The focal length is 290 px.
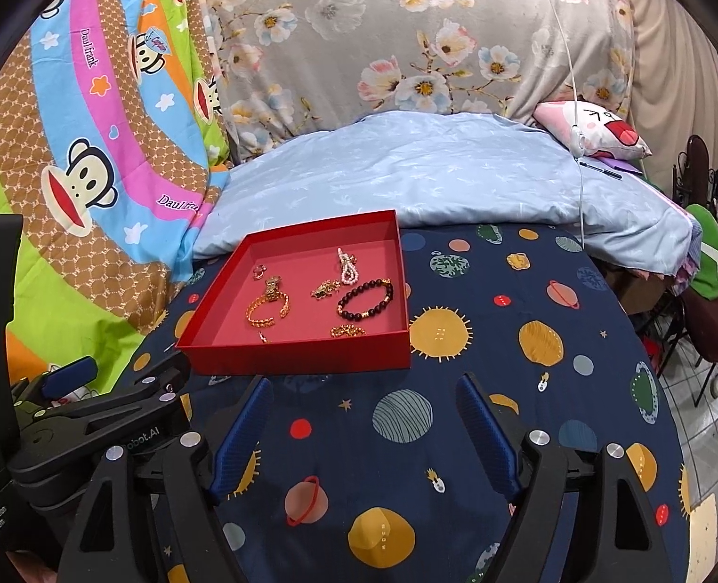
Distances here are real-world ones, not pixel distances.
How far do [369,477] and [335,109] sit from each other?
123.2 centimetres

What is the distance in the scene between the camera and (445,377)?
24.5 cm

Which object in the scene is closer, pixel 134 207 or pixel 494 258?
pixel 494 258

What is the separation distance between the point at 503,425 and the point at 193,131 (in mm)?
979

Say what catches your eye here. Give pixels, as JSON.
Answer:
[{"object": "small pink cushion", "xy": [593, 125]}, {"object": "white cable", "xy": [576, 144]}]

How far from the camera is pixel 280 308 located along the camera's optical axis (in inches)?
14.33

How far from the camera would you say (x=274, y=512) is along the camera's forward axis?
172 mm

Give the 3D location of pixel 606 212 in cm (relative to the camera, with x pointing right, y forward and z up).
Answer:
(45.8, 38.3, 15.5)

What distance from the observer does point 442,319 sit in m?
0.299

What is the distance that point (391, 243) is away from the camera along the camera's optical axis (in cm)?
43.4

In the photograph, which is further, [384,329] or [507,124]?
[507,124]

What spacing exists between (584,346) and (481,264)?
175 millimetres

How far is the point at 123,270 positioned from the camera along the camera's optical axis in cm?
41.2

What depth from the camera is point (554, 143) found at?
0.769 m

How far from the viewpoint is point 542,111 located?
31.55 inches

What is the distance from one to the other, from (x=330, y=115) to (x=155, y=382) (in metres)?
1.225

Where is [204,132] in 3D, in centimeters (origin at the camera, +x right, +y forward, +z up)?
(-55.2, 82.2, 57.1)

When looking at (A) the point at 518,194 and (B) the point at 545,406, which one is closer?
(B) the point at 545,406
